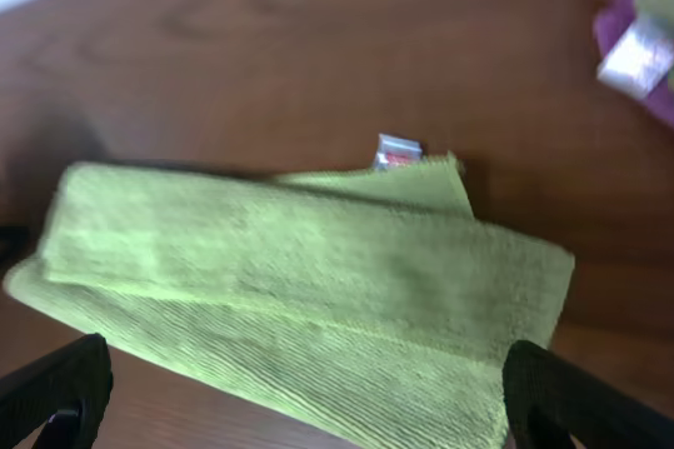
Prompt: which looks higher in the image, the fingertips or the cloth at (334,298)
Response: the cloth at (334,298)

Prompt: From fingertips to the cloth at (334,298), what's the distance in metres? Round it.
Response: 0.11 m

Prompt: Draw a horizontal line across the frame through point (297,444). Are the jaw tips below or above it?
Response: above

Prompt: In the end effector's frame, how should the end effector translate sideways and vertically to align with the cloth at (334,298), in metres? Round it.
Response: right by 0.01 m, down by 0.05 m

